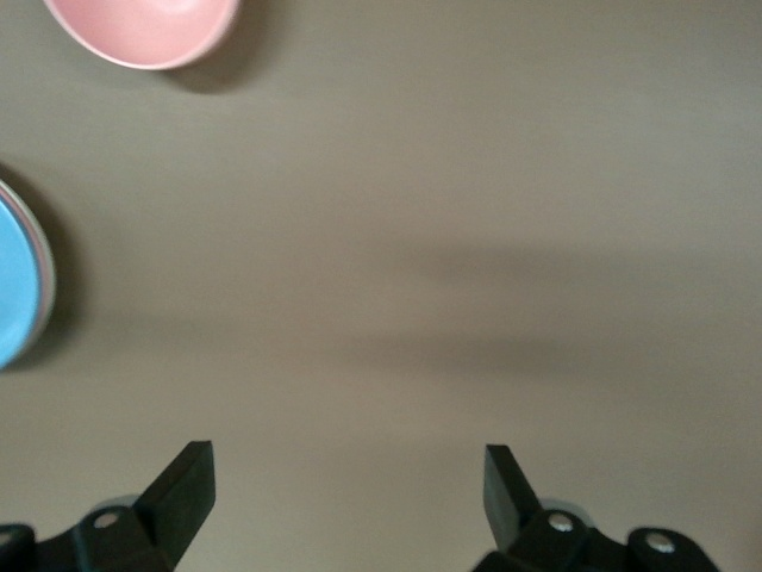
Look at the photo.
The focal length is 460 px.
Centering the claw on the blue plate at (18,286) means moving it 298 mm left and 34 mm up.
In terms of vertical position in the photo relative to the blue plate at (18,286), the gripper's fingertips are further down.
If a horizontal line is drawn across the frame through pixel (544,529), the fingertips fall above it.
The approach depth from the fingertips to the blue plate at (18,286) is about 233 mm.
